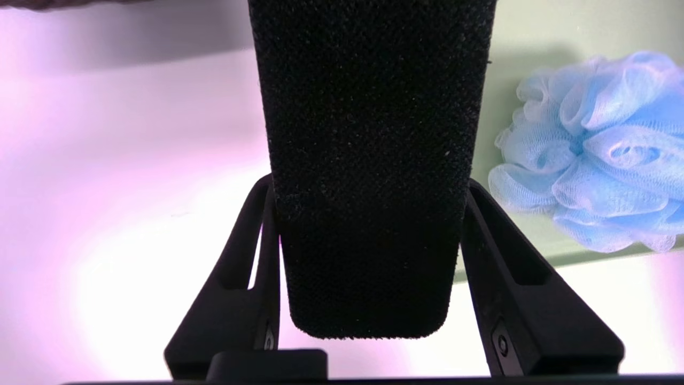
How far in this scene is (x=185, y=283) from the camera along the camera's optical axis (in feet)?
1.031

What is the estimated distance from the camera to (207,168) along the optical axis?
0.993ft

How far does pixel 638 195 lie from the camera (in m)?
0.209

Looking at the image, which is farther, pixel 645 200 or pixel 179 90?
pixel 179 90

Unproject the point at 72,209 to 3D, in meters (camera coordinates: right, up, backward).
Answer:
(-0.240, -0.013, -0.304)

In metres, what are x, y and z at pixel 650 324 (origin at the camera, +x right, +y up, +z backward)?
(0.297, -0.125, -0.328)

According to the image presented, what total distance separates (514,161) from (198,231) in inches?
10.73

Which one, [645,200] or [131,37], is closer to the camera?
[645,200]

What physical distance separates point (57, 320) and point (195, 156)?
20.2 cm

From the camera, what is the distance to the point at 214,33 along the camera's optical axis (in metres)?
0.289

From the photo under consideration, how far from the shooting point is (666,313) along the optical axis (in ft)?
1.074

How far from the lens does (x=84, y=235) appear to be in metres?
0.307

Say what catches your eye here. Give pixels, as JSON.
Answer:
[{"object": "slab", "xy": [368, 133]}]

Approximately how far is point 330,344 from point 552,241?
8.96 inches

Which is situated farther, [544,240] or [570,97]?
[544,240]

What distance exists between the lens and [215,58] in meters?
0.292

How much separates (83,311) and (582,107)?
43.6cm

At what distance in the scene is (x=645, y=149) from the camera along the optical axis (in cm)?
19.5
